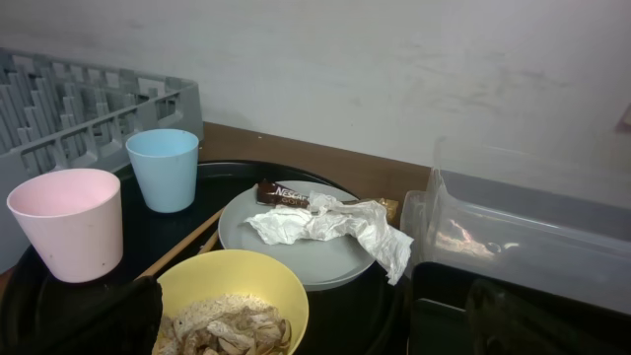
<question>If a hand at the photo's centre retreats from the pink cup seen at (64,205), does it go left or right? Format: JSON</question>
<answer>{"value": "right"}</answer>
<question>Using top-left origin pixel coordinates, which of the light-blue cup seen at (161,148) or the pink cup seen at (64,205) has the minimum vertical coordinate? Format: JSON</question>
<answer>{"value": "the light-blue cup"}</answer>
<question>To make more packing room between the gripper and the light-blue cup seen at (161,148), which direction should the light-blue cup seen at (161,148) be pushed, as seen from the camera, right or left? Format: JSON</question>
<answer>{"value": "left"}</answer>
